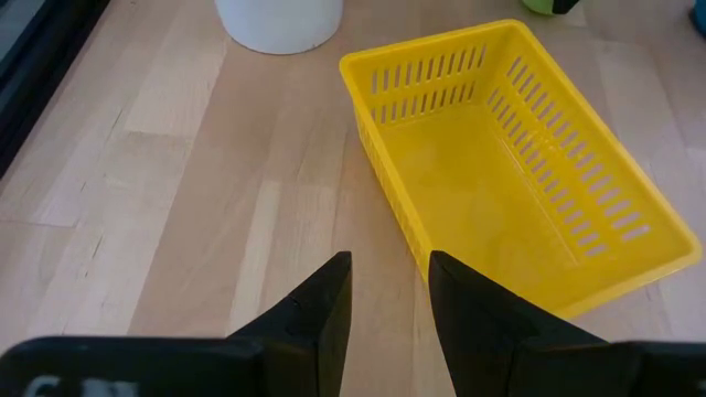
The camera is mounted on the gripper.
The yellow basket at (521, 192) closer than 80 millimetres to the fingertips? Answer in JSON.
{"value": false}
